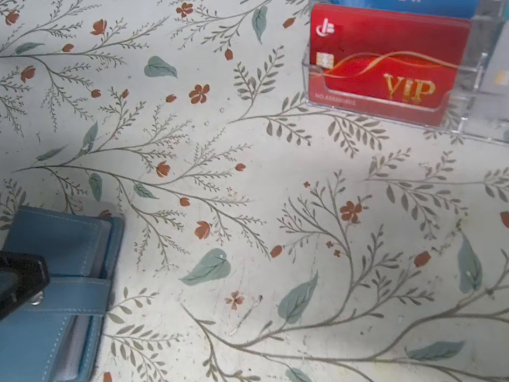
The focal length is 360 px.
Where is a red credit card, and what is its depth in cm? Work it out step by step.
Position in the image: (388, 56)
Endpoints: (309, 50), (458, 66)
Apparent size = √((458 - 309)² + (66 - 50)²) = 150 px
Actual size ≈ 8.5 cm
Depth = focal length · actual size / apparent size = 360 · 8.5 / 150 = 20.4 cm
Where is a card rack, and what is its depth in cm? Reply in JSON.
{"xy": [467, 115], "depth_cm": 21.1}
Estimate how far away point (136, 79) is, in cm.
29.1
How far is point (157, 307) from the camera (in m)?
0.23
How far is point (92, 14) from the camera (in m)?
0.32
